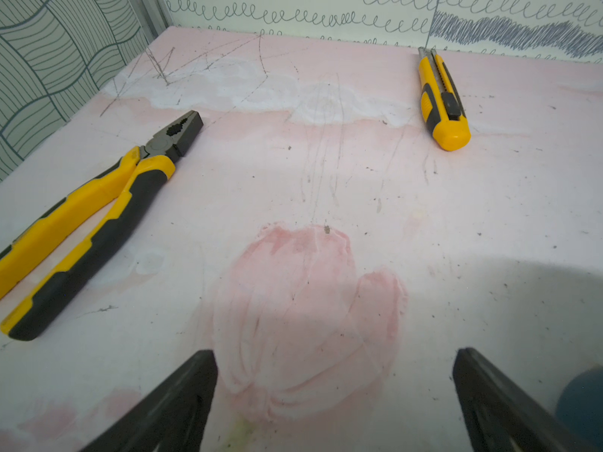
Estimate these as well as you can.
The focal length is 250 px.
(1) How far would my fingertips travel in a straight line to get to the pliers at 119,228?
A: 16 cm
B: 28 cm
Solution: A
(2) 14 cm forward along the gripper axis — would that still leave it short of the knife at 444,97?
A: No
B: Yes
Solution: B
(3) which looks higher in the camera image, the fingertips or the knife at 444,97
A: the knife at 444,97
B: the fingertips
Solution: A
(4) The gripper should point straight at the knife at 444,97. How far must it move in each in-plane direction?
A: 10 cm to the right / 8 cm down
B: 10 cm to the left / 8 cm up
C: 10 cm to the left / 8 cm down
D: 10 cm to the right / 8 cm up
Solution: D
